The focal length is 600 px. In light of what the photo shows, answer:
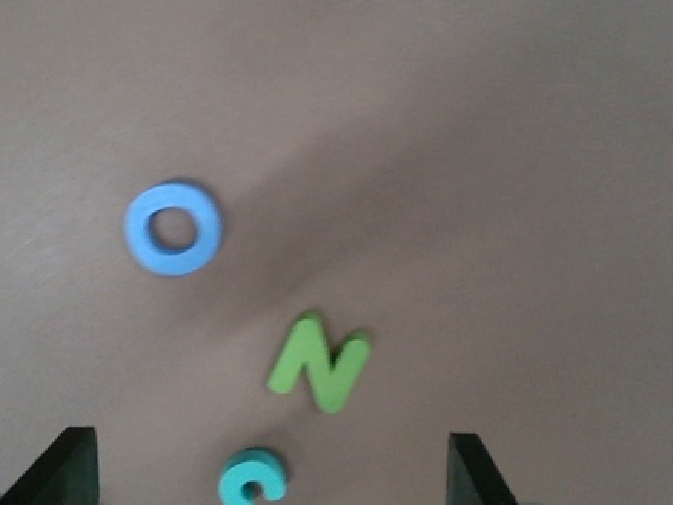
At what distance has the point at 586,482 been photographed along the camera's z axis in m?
0.253

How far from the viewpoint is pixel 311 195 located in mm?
213

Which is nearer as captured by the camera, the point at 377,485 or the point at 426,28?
the point at 426,28

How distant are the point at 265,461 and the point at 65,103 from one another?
150mm

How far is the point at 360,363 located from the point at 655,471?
137 millimetres

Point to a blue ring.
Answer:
(175, 229)

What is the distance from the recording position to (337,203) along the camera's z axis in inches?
8.44

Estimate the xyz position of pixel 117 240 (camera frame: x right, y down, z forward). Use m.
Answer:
(-0.079, -0.004, 0.210)

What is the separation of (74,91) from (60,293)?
0.073 m

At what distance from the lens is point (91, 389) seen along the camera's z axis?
0.223 meters

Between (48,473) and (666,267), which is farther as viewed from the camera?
(666,267)

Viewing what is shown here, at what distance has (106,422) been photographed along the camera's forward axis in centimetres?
22.7

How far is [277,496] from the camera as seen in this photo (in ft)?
0.762

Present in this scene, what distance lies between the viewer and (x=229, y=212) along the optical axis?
21.1cm

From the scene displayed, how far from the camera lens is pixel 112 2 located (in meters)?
0.190

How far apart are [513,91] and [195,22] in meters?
0.112

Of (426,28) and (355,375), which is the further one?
(355,375)

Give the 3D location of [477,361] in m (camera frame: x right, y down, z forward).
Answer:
(0.054, 0.042, 0.235)
